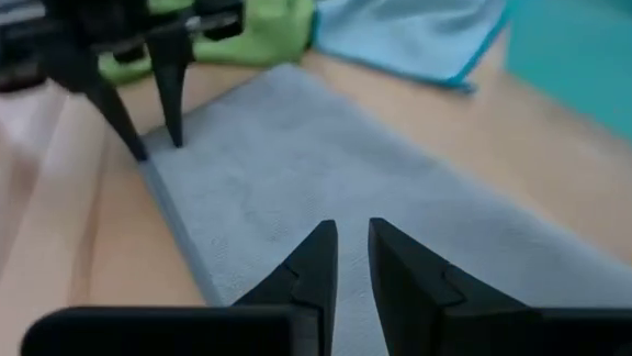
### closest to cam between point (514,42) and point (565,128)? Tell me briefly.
Point (565,128), by the look of it.

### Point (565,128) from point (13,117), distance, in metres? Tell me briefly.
Looks like 0.444 m.

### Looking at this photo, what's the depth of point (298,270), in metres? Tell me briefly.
About 0.071 m from the camera.

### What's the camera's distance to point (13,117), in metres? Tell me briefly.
I'd say 0.315 m.

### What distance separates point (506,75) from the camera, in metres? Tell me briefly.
The camera is 0.285 m from point (506,75).

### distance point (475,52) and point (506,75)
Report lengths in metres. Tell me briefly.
roughly 0.040 m

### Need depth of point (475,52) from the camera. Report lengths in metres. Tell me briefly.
About 0.310 m from the camera.

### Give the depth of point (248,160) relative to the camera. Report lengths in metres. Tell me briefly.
It's roughly 0.239 m from the lens.

